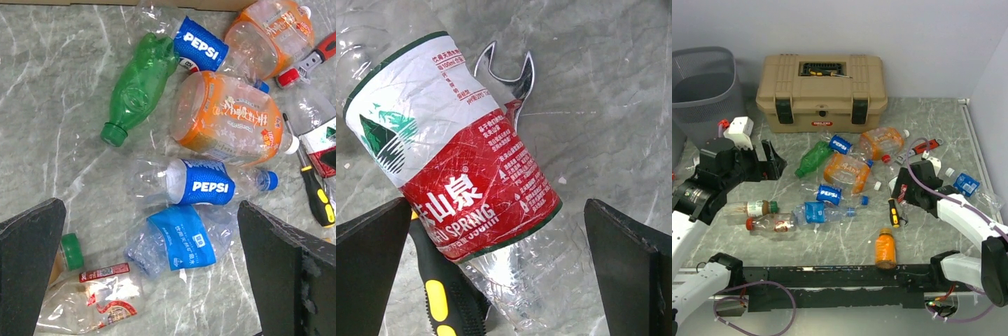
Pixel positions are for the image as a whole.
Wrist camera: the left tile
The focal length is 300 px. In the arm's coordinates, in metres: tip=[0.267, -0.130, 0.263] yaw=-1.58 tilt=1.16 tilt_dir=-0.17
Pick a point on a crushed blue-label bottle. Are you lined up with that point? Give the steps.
Crushed blue-label bottle: at (181, 238)
Where the gripper would land, going straight down: (85, 229)
Error right in the picture ≈ 0.112 m
Error up in the picture ≈ -0.011 m
Picture right, in the arm's axes = (cos(yaw), sin(yaw)) = (cos(-1.58), sin(-1.58)) = (-0.009, -1.000)
Picture up, in the arm's axes = (-sin(yaw), cos(yaw)) = (1.000, -0.009)
Move = error right × picture right + error up × picture up = 0.112 × (-0.009, -1.000) + (-0.011) × (1.000, -0.009) = (-0.012, -0.112) m
Goal = tip + move = (0.267, -0.130) + (-0.012, -0.112) = (0.255, -0.242) m
Distance to move = √((-0.012)² + (-0.112)²) = 0.113 m
Lined up (within 0.02 m)? 0.113 ≥ 0.02, so no
